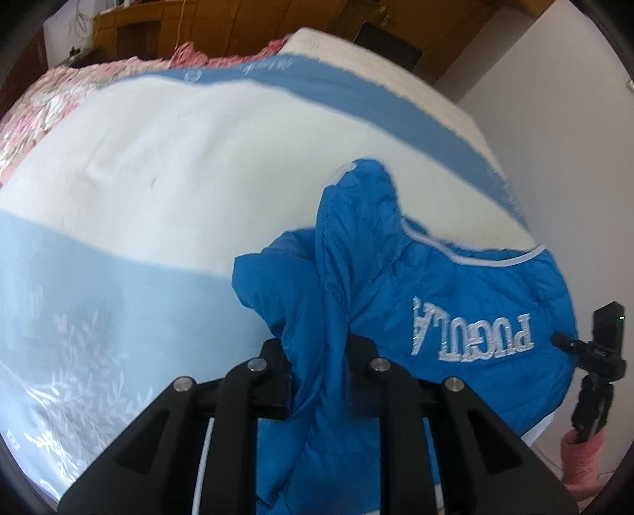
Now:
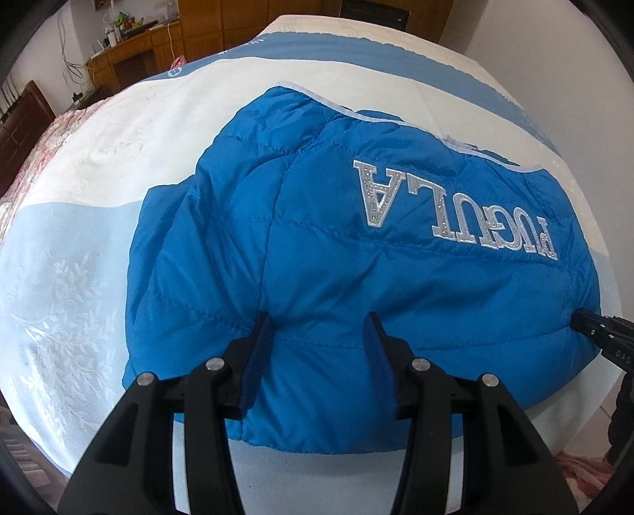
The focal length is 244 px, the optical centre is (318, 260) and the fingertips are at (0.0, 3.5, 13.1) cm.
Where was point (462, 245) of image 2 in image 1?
[450, 363]
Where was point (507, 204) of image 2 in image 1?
[491, 315]
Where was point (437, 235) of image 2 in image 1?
[439, 358]
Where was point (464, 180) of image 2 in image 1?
[462, 297]
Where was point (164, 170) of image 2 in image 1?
[190, 232]
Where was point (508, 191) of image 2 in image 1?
[495, 299]
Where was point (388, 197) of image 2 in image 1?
[422, 330]
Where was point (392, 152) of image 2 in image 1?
[428, 285]
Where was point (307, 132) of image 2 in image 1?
[385, 261]
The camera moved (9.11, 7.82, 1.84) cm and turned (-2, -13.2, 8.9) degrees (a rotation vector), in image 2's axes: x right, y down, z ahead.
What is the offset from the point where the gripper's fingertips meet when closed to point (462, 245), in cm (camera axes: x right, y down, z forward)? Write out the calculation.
Same point in image 1: (450, 363)
Lens distortion: too large to triangulate
Estimated depth ≈ 14.4 cm
Right of the camera ≈ 9.7 cm
Down from the camera ≈ -1.0 cm
From the fingertips = (right, down, depth) - fingertips = (9.7, -1.0, 14.4) - (0.0, 3.5, 13.1) = (9.7, -4.5, 1.3) cm
Would the fingertips close on that exact spot? no
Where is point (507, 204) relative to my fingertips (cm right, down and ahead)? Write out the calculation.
Same point in image 1: (491, 315)
Lens distortion: too large to triangulate
Estimated depth ≈ 17.2 cm
Right of the camera ≈ 17.6 cm
Down from the camera ≈ -5.3 cm
From the fingertips = (right, down, depth) - fingertips = (17.6, -5.3, 17.2) - (0.0, 3.5, 13.1) = (17.6, -8.8, 4.1) cm
Would the fingertips close on that exact spot? no
